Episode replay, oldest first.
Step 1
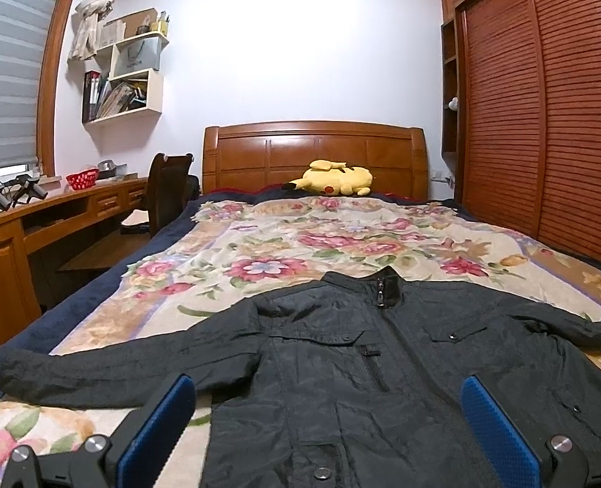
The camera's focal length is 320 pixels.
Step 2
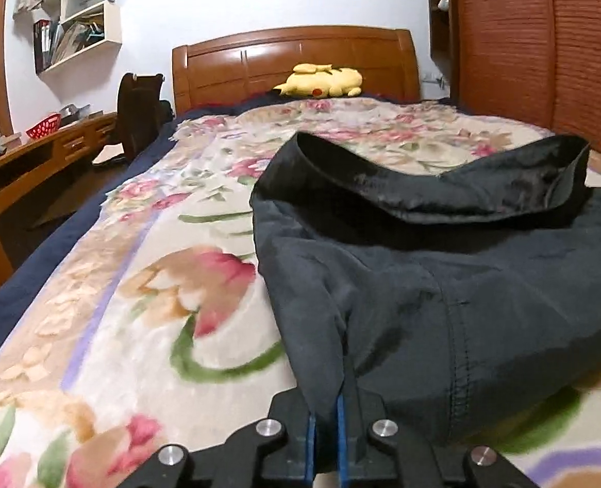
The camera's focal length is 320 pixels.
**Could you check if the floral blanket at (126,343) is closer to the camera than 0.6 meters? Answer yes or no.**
Yes.

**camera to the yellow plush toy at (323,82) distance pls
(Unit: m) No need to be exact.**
1.52 meters.

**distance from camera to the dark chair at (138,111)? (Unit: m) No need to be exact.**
1.12 meters.

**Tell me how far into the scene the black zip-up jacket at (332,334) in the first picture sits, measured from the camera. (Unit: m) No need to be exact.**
0.48 meters.

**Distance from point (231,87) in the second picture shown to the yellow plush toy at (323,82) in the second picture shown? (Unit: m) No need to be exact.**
0.53 meters.

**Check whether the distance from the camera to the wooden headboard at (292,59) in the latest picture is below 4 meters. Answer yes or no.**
Yes.

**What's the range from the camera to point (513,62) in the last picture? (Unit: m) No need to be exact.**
1.01 meters.

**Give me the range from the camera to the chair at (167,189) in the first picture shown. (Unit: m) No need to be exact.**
1.41 meters.

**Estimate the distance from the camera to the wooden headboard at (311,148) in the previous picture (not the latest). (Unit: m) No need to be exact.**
1.98 meters.

